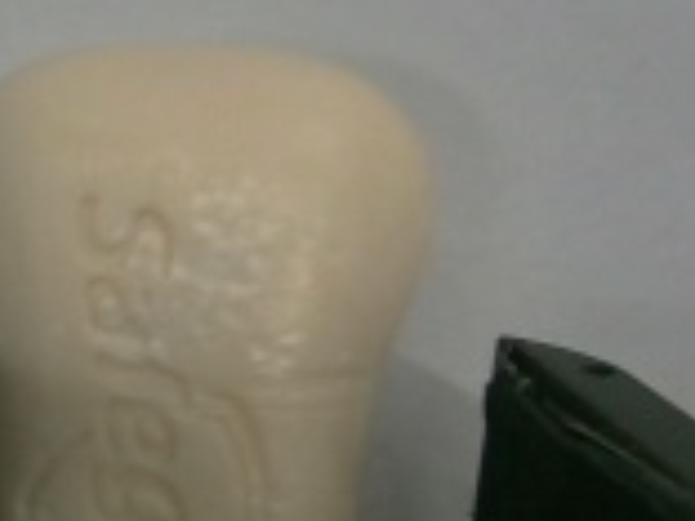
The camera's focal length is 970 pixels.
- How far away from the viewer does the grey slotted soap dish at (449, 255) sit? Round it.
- Not in frame.
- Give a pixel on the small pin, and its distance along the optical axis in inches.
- Small pin not visible.
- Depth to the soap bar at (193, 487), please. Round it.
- Roughly 3 inches.
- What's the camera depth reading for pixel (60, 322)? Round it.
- Roughly 3 inches.
